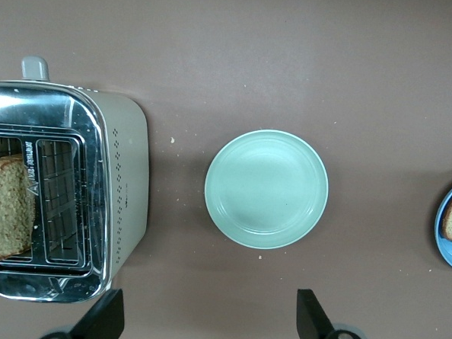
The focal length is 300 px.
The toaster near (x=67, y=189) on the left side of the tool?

yes

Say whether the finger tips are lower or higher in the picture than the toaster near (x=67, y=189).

The finger tips are lower in the picture.

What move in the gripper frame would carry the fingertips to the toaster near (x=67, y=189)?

In the gripper's own frame, the offset from the fingertips to the toaster near (x=67, y=189) is 18.5 cm to the left, 3.9 cm up and 19.0 cm forward.

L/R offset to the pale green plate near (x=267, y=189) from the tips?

Roughly 7.2 cm to the right for the pale green plate near (x=267, y=189).

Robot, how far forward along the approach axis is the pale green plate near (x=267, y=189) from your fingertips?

It's 33.2 cm.

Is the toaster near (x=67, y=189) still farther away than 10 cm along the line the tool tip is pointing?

yes

